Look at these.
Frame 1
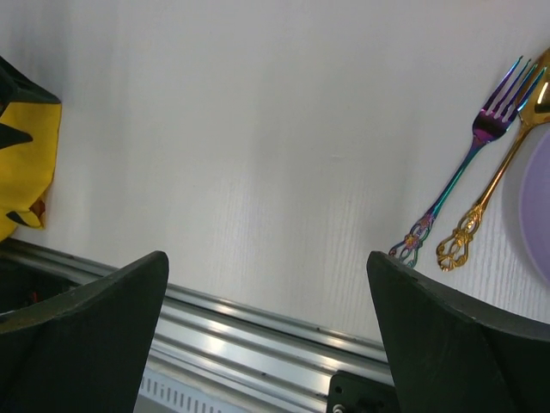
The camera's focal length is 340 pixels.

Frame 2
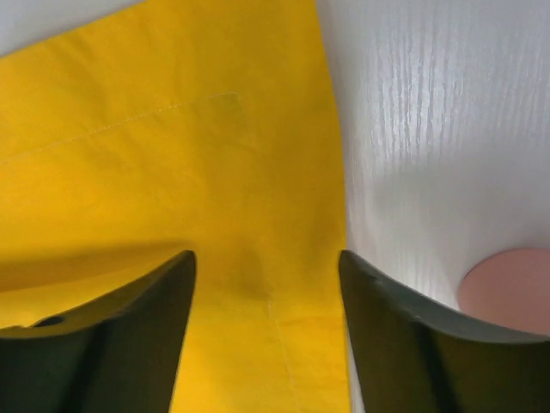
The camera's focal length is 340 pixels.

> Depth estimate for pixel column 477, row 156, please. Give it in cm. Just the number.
15.2
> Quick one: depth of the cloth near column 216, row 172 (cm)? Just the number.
16.9
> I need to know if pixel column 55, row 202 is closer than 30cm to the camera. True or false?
true
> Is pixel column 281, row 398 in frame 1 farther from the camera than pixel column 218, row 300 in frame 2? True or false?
true
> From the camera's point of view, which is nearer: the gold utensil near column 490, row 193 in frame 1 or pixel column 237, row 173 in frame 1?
gold utensil near column 490, row 193 in frame 1
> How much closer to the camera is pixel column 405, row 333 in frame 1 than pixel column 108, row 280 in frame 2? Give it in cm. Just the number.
10.7
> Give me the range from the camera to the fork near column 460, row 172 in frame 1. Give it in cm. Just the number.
29.1
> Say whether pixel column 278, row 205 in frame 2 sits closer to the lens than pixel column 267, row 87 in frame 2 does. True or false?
false
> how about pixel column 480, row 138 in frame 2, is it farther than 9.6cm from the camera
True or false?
true
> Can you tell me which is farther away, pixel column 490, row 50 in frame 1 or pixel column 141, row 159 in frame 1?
pixel column 141, row 159 in frame 1
